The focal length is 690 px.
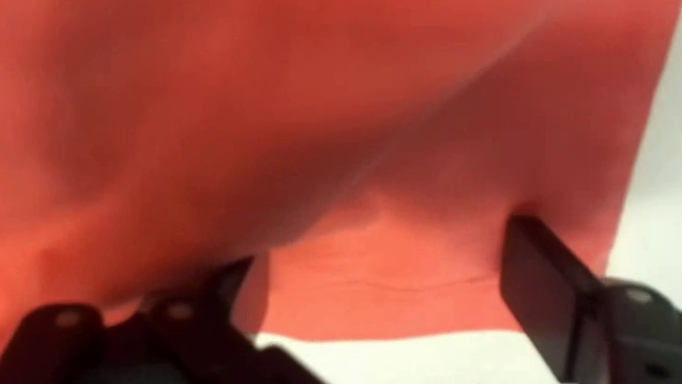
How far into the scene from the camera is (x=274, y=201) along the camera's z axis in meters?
0.14

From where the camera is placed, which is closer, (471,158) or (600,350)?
(600,350)

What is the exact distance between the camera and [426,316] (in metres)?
0.18

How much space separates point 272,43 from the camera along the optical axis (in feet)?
0.39

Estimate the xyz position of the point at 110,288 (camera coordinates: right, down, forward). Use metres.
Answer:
(-0.049, 0.021, 0.142)

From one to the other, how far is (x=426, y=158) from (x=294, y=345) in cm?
6.2

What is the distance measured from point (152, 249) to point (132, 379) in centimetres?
3.6

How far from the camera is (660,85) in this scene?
166 mm

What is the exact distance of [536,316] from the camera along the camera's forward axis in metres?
0.15

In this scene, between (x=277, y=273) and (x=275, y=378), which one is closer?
(x=275, y=378)

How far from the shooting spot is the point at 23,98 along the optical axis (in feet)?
0.38

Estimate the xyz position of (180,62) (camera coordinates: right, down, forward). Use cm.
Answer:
(-2.8, -2.3, 11.9)

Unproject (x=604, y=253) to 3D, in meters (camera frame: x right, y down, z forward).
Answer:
(0.064, 0.015, 0.181)

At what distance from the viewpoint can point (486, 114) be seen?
14.8 centimetres

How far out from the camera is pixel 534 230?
15.8 cm

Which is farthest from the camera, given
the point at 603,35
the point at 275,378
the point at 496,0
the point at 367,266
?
the point at 367,266

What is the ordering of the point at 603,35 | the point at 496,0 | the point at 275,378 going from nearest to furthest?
1. the point at 275,378
2. the point at 496,0
3. the point at 603,35

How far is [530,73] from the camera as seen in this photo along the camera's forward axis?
0.473 feet

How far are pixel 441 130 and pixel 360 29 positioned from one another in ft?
0.12

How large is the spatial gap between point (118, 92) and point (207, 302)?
4.1cm

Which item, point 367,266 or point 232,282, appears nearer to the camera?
point 232,282

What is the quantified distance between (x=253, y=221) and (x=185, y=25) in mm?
43

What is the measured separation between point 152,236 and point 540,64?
85 millimetres
